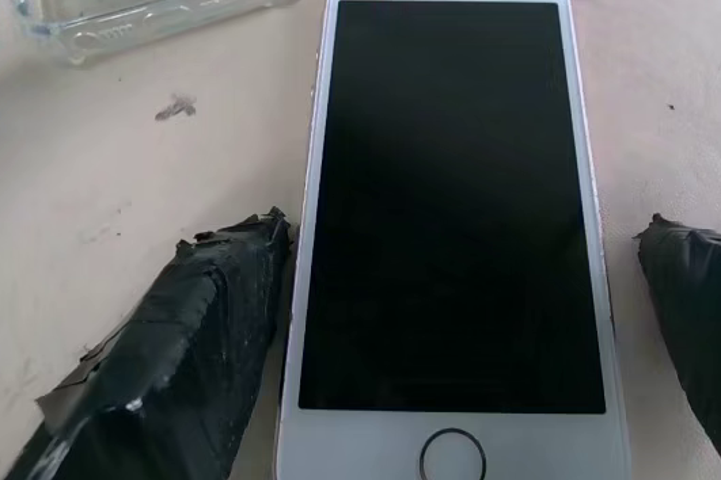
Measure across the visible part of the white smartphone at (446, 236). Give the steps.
Physical size ≈ 5.1 cm
Edge pixels: (300, 236), (599, 236)
Apparent size = 599 - 300 = 299 px
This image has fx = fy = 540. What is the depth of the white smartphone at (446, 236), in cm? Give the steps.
Depth = focal length · physical size / apparent size = 540 · 5.1 / 299 = 9.2 cm
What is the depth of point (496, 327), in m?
0.084
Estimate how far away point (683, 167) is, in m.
0.106
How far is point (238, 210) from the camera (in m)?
0.103
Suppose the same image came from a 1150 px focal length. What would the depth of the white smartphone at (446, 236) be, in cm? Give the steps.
Depth = focal length · physical size / apparent size = 1150 · 5.1 / 299 = 19.6 cm
